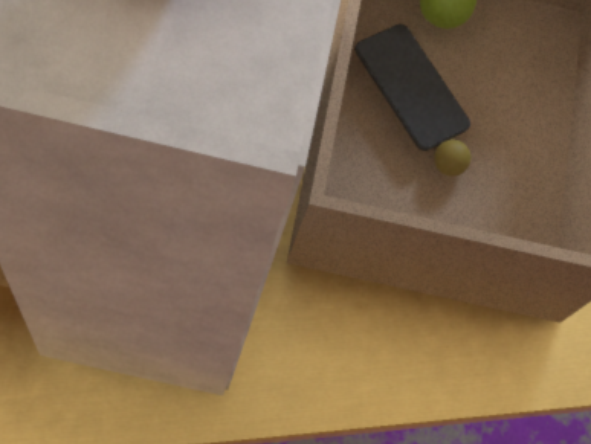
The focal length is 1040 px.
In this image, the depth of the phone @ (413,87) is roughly 45 in.
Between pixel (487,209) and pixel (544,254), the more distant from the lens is pixel (487,209).
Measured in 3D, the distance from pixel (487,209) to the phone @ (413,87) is 6 in.
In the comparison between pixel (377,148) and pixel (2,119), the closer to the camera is pixel (2,119).
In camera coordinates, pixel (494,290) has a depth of 41 in.
